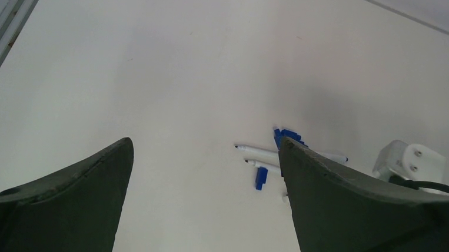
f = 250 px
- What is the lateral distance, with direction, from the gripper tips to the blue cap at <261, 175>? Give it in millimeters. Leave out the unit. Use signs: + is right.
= +83
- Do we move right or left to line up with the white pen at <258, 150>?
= right
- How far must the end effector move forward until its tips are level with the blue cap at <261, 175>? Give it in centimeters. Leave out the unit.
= 8.9
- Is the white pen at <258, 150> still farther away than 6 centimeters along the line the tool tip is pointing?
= Yes
